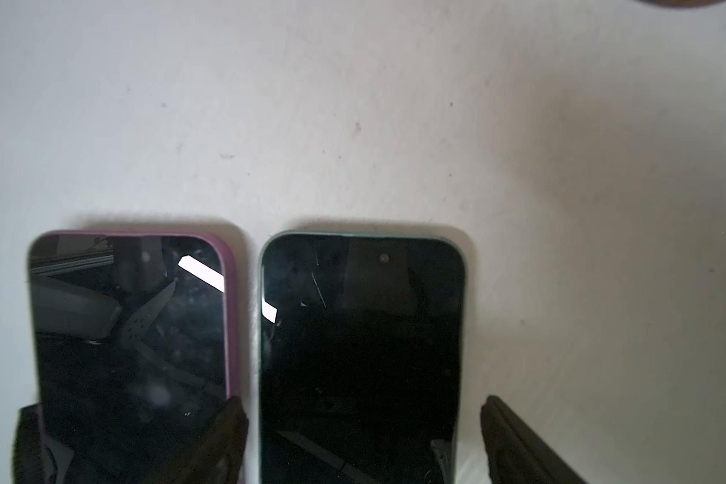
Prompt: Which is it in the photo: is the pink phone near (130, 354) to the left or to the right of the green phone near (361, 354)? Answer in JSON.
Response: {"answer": "left"}

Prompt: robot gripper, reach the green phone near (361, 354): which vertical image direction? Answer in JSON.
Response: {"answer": "up"}

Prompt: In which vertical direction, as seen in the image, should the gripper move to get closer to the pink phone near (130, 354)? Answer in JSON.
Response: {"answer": "up"}

